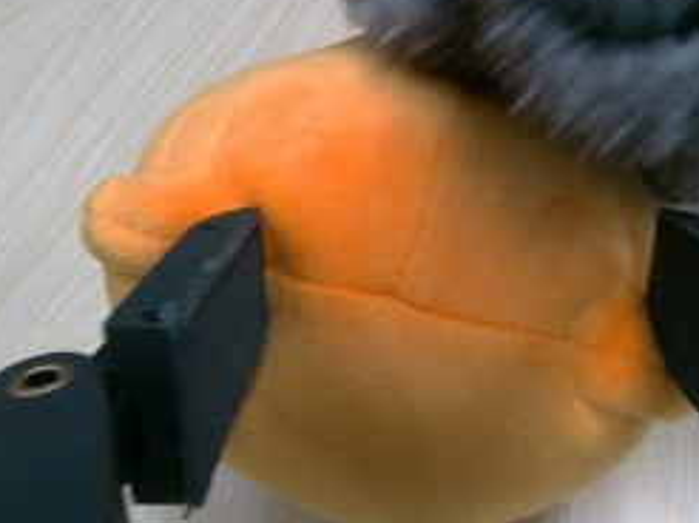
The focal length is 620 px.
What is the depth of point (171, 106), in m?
0.293
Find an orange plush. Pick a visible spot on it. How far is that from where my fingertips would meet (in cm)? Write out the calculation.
Where the fingertips would meet: at (456, 248), depth: about 11.4 cm
Orange plush: at (464, 385), depth: about 9.1 cm
Ahead = object depth - fingertip depth = 9.1 - 11.4 = -2.3 cm
Right of the fingertips: about -0.1 cm
Down from the fingertips: about 1.9 cm
Total distance = sqrt(ahead^2 + right^2 + down^2) = sqrt((-2.3)^2 + (-0.1)^2 + 1.9^2) = 3.0 cm
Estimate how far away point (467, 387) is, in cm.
9.1
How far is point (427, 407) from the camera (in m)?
0.092
